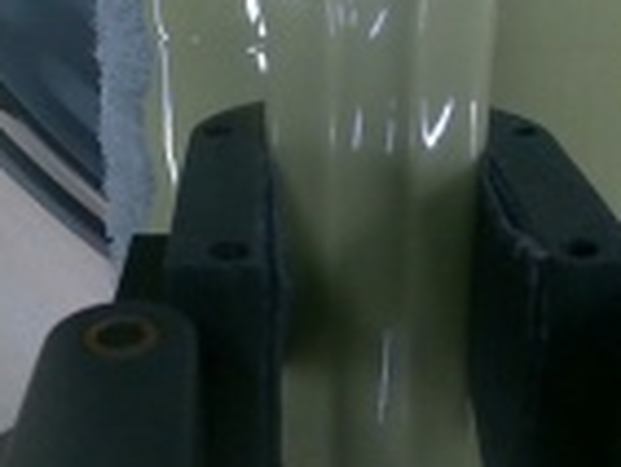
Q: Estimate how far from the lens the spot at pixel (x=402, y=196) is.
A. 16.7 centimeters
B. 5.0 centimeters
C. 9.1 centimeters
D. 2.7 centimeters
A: C
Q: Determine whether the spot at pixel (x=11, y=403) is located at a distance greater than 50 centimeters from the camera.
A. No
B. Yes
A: A
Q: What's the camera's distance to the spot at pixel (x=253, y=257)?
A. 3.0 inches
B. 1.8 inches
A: A
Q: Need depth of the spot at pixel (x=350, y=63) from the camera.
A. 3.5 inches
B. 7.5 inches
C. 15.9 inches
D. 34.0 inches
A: A
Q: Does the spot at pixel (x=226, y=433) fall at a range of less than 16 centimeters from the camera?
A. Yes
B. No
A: A
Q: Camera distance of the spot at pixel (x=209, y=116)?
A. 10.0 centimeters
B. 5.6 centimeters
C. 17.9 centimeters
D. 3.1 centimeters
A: A
